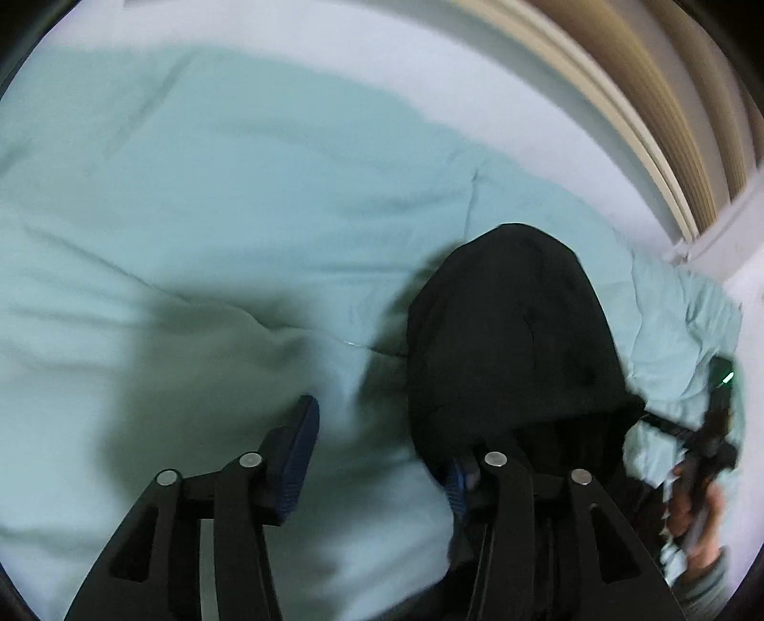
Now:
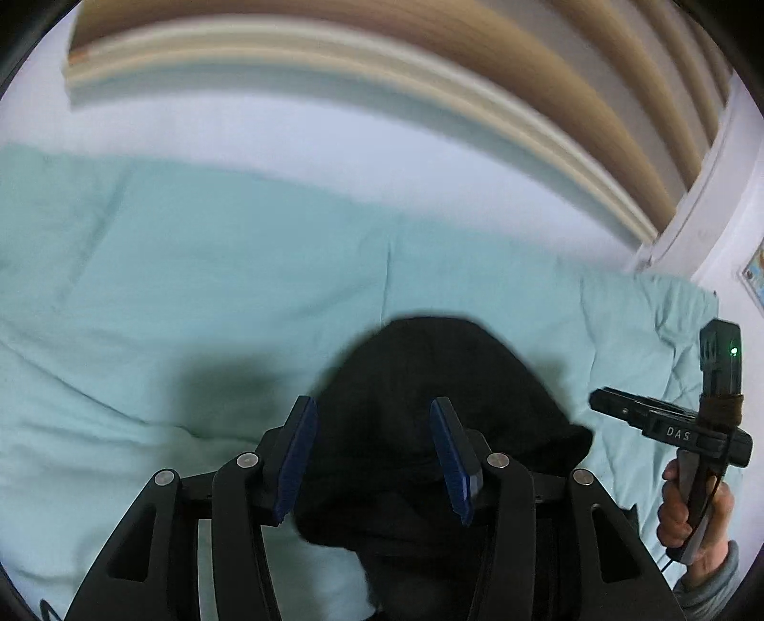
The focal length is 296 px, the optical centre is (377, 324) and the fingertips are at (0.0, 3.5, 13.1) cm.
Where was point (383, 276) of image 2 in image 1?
[469, 192]
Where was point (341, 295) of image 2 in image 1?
[429, 200]
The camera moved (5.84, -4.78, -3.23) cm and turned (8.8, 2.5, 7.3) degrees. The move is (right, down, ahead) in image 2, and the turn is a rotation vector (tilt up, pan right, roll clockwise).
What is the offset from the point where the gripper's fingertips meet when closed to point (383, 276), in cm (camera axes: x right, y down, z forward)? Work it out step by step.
Match in image 1: (469, 192)
Lens distortion: too large to triangulate
Depth by eye ~ 31.7 cm
Right of the camera = (x - centre x) * depth / focal length = (383 - 377) * 31.7 / 296 = 0.6 cm
Down from the camera = (y - centre y) * depth / focal length = (276 - 324) * 31.7 / 296 = -5.1 cm
Offset = (right, down, depth) - fingertips = (0.6, -5.1, 31.7) - (0.0, 3.5, 13.1) = (0.6, -8.6, 18.6) cm
Between the fingers? no
